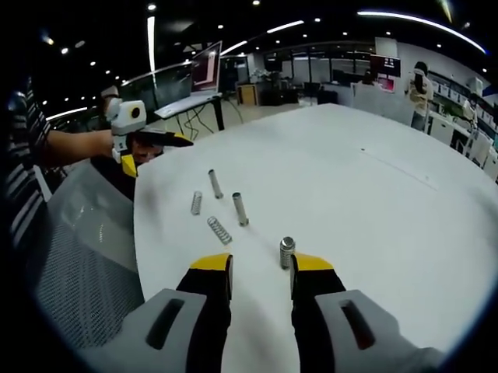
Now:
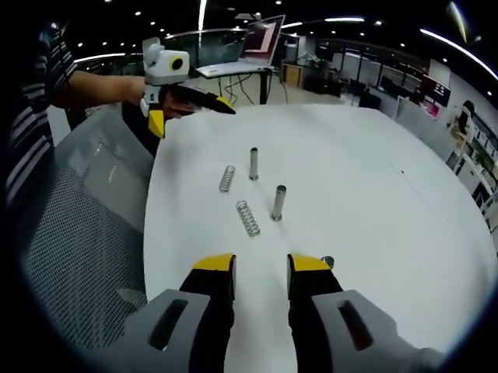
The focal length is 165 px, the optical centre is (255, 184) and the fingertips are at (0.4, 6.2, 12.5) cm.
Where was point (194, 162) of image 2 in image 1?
[169, 197]
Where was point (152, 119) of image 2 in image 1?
[125, 163]
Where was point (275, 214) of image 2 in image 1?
[242, 220]
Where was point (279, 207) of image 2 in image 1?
[242, 212]
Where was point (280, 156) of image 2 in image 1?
[240, 172]
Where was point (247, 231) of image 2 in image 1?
[221, 240]
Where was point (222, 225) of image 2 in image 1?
[200, 241]
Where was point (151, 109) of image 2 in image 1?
[122, 155]
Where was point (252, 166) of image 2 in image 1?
[214, 187]
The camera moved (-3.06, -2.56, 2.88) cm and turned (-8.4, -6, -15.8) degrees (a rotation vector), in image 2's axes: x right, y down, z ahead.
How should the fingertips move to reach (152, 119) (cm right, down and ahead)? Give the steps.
In image 1: (125, 163)
Lens distortion: too large to triangulate
Depth ~ 17.5 cm
Right of the camera ~ -13.5 cm
Down from the camera ~ -8.7 cm
Offset = (right, down, depth) - fingertips = (-13.5, -8.7, 17.5) - (0.4, 6.2, 12.5) = (-13.9, -14.9, 5.0) cm
Would closing now pinch that exact spot? no
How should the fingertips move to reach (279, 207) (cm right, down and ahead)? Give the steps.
In image 1: (242, 212)
Lens distortion: small
With the camera's turn undone = (242, 212) rotated by (8.4, 6, 15.8) degrees = (255, 186)
Parallax in x = 255 - 279 = -24 px
Pixels from centre = 255 - 255 = 0 px
Depth = (focal length * move right - pixels from centre * move ahead) / parallax = (165 * (-3.06) - 0 * 2.88) / (-24) = (-504.9 - 0) / (-24) = -504.9 / (-24) = 21.0 cm
Right of the camera = (x - centre x) * depth / focal length = (279 - 255) * 21.0 / 165 = 3.1 cm
Down from the camera = (y - centre y) * depth / focal length = (207 - 184) * 21.0 / 165 = 2.9 cm
Offset = (right, down, depth) - fingertips = (3.1, 2.9, 21.0) - (0.4, 6.2, 12.5) = (2.7, -3.3, 8.5) cm
Would closing now pinch that exact spot? no
